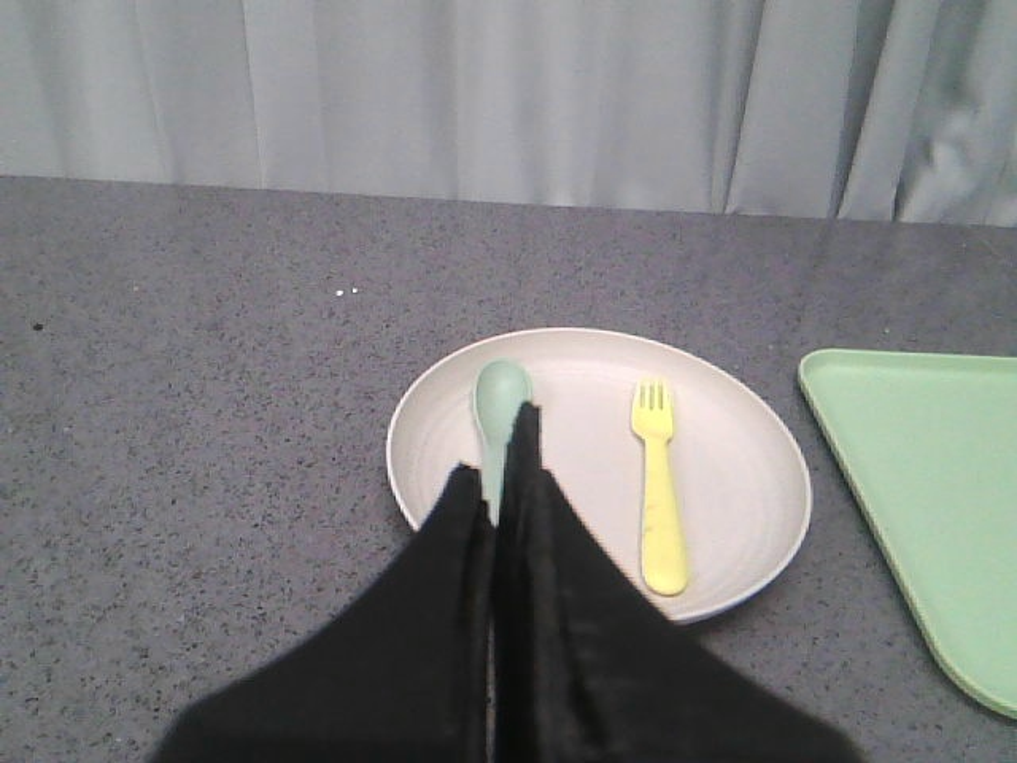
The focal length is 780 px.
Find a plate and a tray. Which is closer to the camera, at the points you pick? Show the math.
Plate: at (742, 485), depth ≈ 43.7 cm
Tray: at (919, 428), depth ≈ 49.3 cm
Compare the depths: 43.7 < 49.3
Closer: plate
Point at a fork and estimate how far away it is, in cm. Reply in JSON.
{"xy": [665, 565], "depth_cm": 38.3}
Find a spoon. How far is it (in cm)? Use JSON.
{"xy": [502, 388], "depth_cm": 47.0}
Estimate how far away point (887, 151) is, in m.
0.716
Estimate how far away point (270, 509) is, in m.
0.412
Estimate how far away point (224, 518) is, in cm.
40.5
